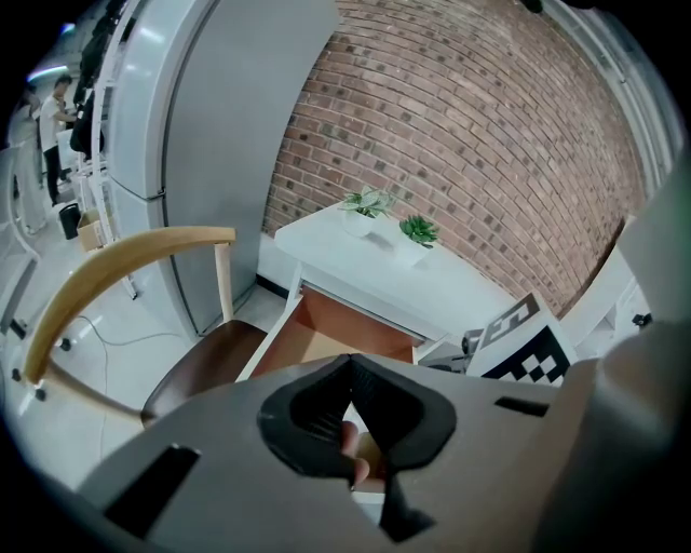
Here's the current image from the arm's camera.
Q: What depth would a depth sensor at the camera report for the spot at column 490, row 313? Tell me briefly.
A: About 32.8 cm.
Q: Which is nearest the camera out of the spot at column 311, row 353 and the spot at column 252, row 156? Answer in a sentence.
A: The spot at column 311, row 353 is closest.
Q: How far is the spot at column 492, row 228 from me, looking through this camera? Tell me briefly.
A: Roughly 61.9 cm from the viewpoint.
